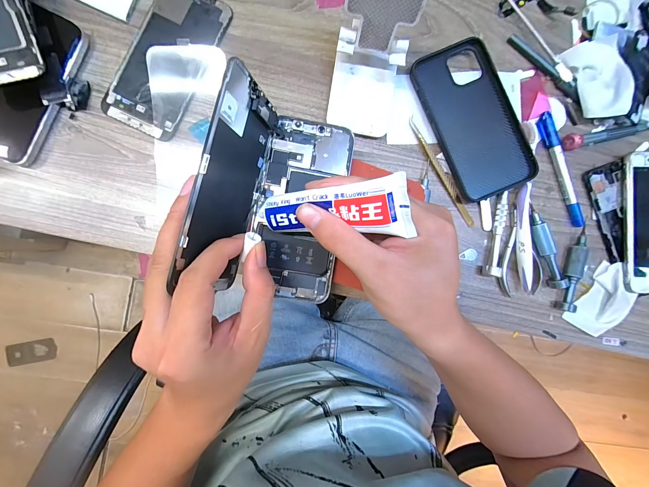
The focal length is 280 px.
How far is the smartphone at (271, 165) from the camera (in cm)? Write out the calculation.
Opposite edges: (236, 57), (171, 294)
Real size parallel to the image plane ≈ 18.9 cm
Size in pixels = √((236 - 171)² + (294 - 57)²) = 246 px
Depth = focal length · real size / size in pixels = 280 · 18.9 / 246 = 21.5 cm
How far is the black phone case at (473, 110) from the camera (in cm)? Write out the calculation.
Opposite edges: (442, 48), (505, 191)
Real size parallel to the image plane ≈ 16.7 cm
Size in pixels = √((505 - 442)² + (191 - 48)²) = 156 px
Depth = focal length · real size / size in pixels = 280 · 16.7 / 156 = 30.0 cm
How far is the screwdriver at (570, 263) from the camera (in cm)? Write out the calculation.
Opposite edges: (585, 226), (563, 311)
Real size parallel to the image plane ≈ 9.7 cm
Size in pixels = √((585 - 563)² + (311 - 226)²) = 88 px
Depth = focal length · real size / size in pixels = 280 · 9.7 / 88 = 30.9 cm
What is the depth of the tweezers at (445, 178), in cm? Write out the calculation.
Opposite edges: (410, 119), (473, 226)
Real size parallel to the image plane ≈ 13.6 cm
Size in pixels = √((473 - 410)² + (226 - 119)²) = 124 px
Depth = focal length · real size / size in pixels = 280 · 13.6 / 124 = 30.7 cm
